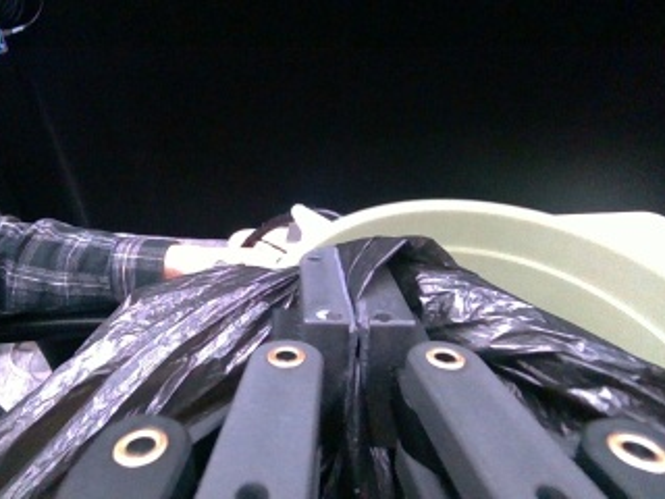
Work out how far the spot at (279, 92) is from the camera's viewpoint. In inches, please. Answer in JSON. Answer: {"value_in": 42.0}
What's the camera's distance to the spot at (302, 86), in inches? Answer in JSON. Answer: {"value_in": 41.8}
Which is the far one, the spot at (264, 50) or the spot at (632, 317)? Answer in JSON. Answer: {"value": "spot at (264, 50)"}
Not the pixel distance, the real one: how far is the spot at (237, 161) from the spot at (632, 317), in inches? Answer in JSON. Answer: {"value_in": 40.5}
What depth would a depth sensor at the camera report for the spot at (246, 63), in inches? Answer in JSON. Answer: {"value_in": 40.3}
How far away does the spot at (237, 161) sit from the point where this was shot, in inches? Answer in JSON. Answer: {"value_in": 45.7}
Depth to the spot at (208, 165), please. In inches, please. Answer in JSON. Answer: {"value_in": 45.9}
